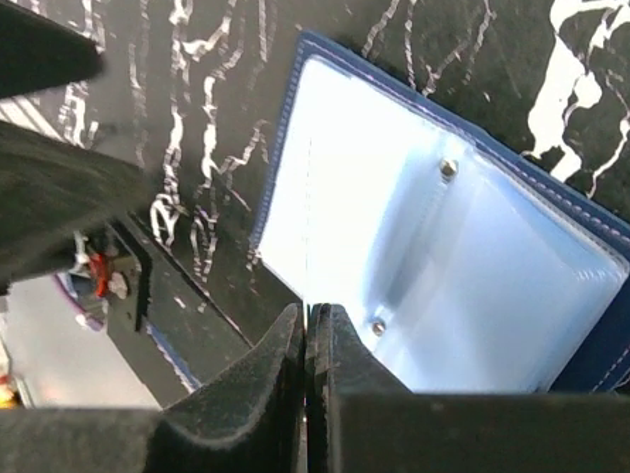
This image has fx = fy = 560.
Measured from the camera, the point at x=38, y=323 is 629mm away.
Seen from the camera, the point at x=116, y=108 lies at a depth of 367mm.
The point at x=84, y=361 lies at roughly 533mm from the camera.
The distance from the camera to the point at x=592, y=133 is 149mm.
